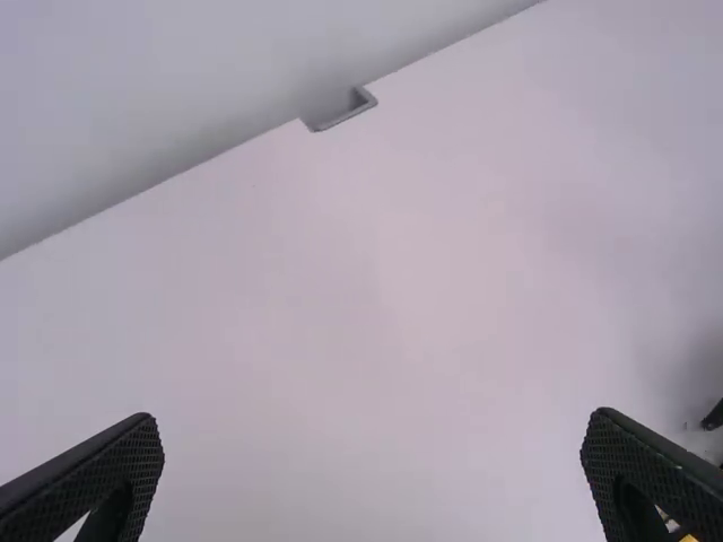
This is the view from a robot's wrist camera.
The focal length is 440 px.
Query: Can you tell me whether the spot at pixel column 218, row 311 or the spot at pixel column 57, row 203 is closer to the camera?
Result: spot at pixel column 218, row 311
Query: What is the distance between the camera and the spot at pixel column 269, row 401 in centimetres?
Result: 25.1
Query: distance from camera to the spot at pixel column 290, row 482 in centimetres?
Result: 22.7
